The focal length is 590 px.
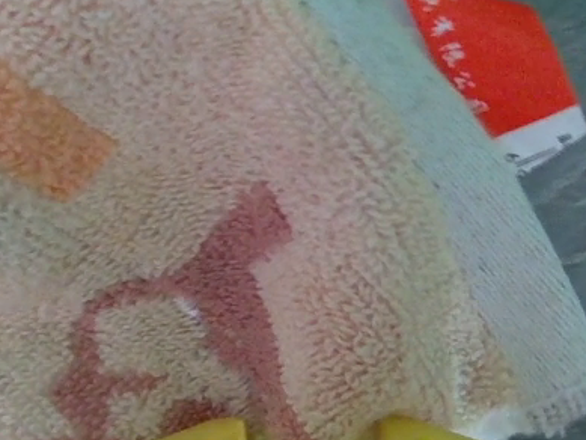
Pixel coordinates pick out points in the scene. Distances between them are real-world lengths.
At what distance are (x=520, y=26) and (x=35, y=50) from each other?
0.072 metres

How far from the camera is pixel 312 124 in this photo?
8.6 cm

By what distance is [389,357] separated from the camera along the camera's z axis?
89mm

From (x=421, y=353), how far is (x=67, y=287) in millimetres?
59

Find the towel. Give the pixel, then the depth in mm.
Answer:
(125, 168), 94 mm

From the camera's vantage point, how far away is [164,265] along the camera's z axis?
0.097 meters

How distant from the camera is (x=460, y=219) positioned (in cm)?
8.7

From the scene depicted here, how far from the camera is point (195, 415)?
0.098 metres

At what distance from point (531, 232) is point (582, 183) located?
0.40 inches

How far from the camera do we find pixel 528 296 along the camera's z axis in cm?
8.8

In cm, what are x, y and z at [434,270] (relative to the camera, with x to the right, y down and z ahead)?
(2.1, 0.8, 8.8)

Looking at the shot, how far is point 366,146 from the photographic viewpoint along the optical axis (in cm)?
8.5

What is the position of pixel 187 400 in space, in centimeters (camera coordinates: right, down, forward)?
(-1.7, 3.0, 9.8)

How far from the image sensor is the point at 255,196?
92 millimetres

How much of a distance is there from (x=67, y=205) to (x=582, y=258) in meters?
0.081
